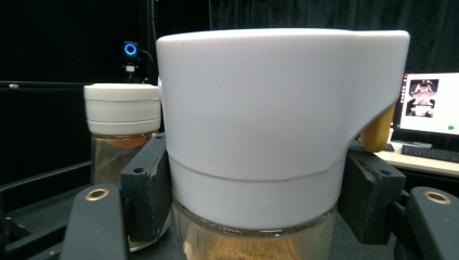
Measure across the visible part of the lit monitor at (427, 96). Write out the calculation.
True size ≈ 38.0 cm
Edge pixels: (427, 74), (427, 131)
Size in pixels = 131 - 74 = 57 px
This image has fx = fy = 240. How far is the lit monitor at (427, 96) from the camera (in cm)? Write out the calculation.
Depth = focal length · true size / size in pixels = 240 · 38.0 / 57 = 160.0 cm
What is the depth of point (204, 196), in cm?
6.7
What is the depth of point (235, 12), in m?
2.785
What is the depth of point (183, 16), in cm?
132.2
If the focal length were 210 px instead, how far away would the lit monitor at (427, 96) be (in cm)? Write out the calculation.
Depth = focal length · true size / size in pixels = 210 · 38.0 / 57 = 140.0 cm
